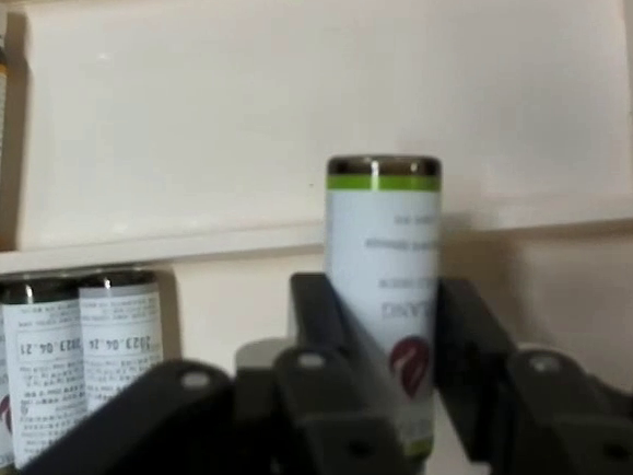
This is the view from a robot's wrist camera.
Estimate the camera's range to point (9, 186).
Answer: Around 25.2 cm.
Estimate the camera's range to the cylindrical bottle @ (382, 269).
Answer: Around 16.1 cm.
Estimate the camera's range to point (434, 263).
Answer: Around 16.7 cm.
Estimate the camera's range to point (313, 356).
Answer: Around 12.8 cm.
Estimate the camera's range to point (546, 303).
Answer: Around 24.6 cm.
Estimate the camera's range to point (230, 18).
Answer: Around 24.8 cm.
